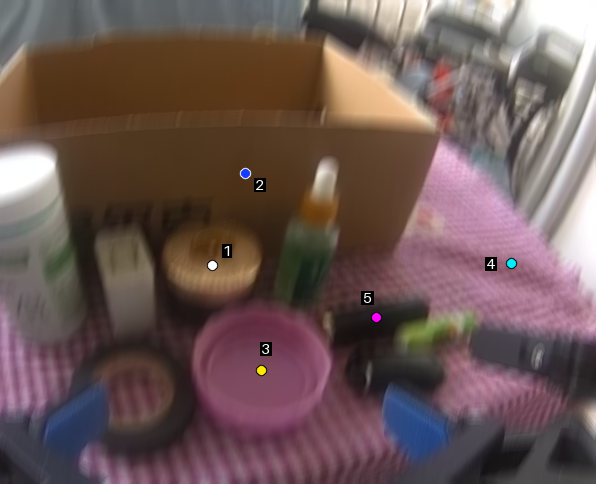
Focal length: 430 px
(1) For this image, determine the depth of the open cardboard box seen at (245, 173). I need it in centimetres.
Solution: 24.2cm
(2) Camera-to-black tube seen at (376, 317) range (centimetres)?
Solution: 25.1cm
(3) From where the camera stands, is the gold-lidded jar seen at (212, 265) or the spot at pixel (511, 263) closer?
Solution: the gold-lidded jar seen at (212, 265)
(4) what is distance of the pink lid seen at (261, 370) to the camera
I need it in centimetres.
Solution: 22.4cm
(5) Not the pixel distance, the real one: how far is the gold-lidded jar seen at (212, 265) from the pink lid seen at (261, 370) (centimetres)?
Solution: 6.3cm
